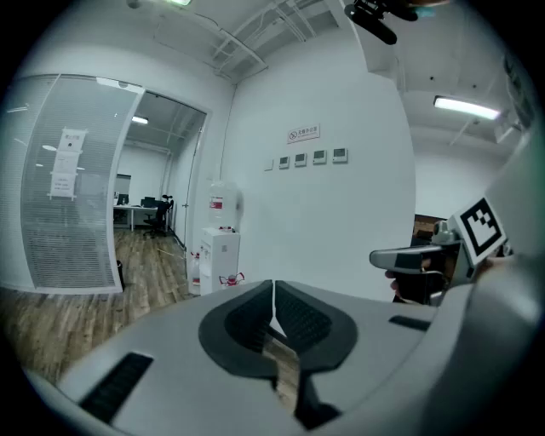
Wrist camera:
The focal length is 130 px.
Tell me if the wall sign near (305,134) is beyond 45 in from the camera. no
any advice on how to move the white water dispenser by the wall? keep it upright and take the bottle off the top first so it doesn't tip or spill.
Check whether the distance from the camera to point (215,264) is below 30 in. no
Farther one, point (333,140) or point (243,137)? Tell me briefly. Point (243,137) is further away.
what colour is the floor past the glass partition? greyish brown, wood-look
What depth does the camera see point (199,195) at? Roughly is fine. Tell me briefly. About 59 in from the camera.
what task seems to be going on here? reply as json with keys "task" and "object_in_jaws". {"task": "unclear, maybe moving or testing a gripper in an office", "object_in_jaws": null}
